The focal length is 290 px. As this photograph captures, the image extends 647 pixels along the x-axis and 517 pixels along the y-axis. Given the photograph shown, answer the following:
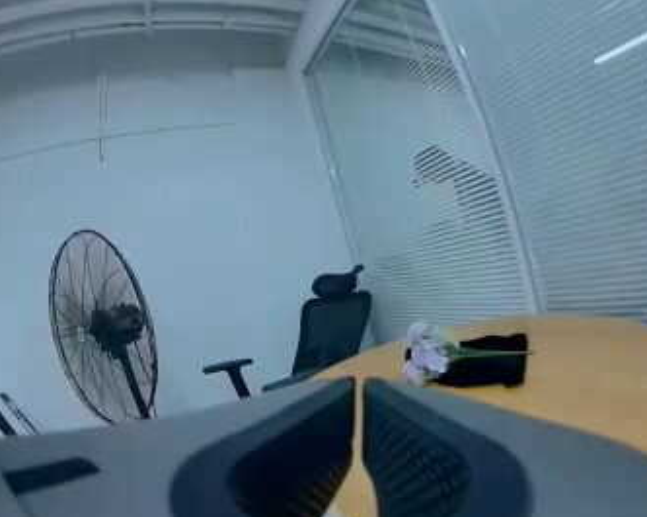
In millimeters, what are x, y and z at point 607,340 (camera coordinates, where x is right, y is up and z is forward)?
(629, -207, 476)

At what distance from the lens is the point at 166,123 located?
5.566 ft

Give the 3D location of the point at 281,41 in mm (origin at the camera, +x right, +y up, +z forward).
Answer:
(-387, 1726, 2005)

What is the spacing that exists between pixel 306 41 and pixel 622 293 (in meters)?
2.141

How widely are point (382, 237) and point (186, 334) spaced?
1224 millimetres

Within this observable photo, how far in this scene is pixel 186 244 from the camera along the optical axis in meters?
1.665

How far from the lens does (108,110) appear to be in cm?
158.6

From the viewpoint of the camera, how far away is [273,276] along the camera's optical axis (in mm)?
1780

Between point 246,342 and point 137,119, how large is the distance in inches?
61.30

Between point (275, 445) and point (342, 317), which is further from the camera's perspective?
point (342, 317)

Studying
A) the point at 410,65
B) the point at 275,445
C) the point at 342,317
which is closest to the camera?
the point at 275,445

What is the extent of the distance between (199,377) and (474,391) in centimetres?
153.1

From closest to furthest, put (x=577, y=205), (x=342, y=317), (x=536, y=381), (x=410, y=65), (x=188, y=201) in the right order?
1. (x=536, y=381)
2. (x=577, y=205)
3. (x=410, y=65)
4. (x=342, y=317)
5. (x=188, y=201)

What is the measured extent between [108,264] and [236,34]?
1978mm

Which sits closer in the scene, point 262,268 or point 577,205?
point 577,205

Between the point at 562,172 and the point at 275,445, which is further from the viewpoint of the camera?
the point at 562,172

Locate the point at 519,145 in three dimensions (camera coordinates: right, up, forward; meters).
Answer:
(0.586, 0.336, 0.719)

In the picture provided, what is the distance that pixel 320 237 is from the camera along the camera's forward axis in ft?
6.161

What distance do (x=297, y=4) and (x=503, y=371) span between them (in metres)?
2.264

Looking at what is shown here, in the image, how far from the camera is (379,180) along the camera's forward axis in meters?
1.403

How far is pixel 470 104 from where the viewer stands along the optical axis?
2.644 ft

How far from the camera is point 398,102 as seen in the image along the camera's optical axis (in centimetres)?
114.0

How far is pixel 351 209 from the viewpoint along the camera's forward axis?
5.603 feet
